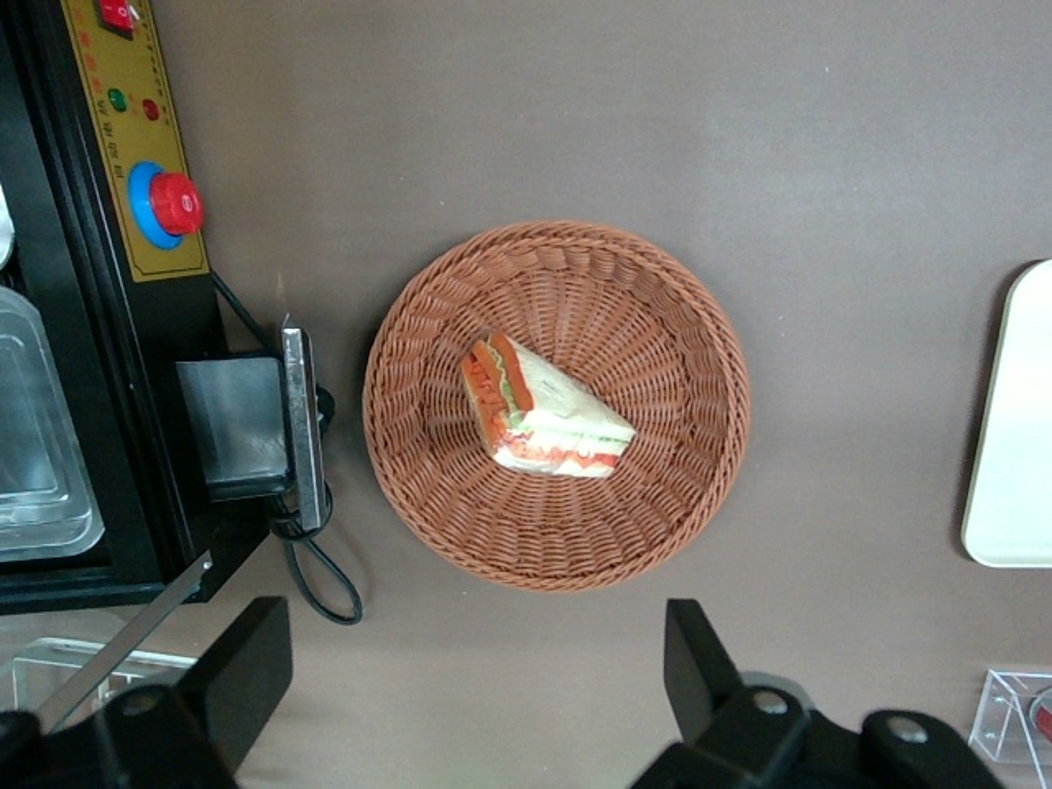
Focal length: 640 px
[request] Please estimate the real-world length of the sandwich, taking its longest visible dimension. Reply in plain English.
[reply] Judging from the image, the sandwich is about 14.6 cm long.
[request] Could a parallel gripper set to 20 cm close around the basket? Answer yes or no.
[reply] No
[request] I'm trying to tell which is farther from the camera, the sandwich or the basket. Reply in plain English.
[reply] In this photo, of the sandwich and the basket, the more distant one is the basket.
